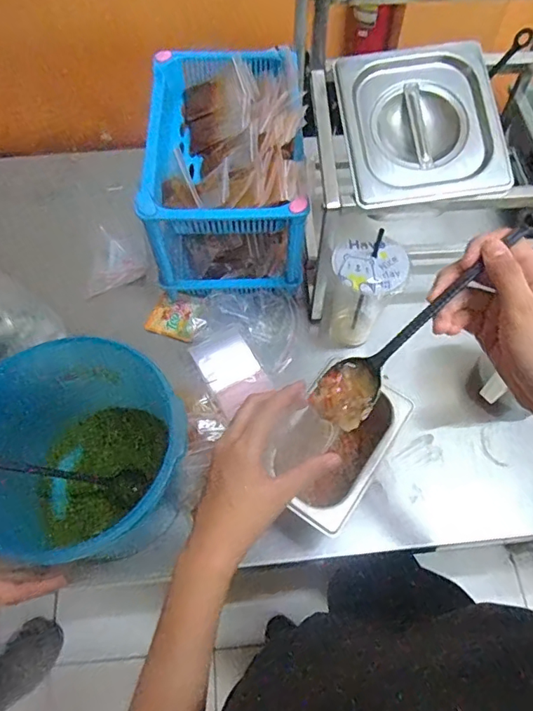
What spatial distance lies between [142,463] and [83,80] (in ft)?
5.981

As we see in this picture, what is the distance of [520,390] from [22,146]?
2.146 meters

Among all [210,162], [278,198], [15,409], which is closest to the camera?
[15,409]

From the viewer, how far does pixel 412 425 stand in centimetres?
71.3

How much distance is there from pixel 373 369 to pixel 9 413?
0.364 m

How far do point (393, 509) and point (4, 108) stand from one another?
2.083 m

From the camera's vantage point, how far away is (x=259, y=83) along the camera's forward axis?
2.226 ft

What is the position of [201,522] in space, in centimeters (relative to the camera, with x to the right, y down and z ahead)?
(-4.8, 12.5, 37.2)

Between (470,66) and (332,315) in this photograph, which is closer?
(470,66)

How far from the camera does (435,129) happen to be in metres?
0.536

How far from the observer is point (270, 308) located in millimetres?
699

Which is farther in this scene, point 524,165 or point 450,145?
point 524,165

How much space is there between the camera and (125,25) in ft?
5.781

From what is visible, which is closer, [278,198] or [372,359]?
[372,359]

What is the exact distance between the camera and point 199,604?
0.350 meters

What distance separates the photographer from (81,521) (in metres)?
0.530

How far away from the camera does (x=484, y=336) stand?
1.173ft

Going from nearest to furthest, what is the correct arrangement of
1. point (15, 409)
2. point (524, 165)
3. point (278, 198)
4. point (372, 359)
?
point (372, 359)
point (15, 409)
point (278, 198)
point (524, 165)

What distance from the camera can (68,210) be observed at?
31.44 inches

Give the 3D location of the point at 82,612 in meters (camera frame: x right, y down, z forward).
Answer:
(-0.493, 0.688, 1.335)

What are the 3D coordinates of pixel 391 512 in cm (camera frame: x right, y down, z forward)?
(15.1, 18.9, 60.0)

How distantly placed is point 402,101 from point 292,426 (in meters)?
0.382

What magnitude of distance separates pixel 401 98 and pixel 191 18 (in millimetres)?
1507
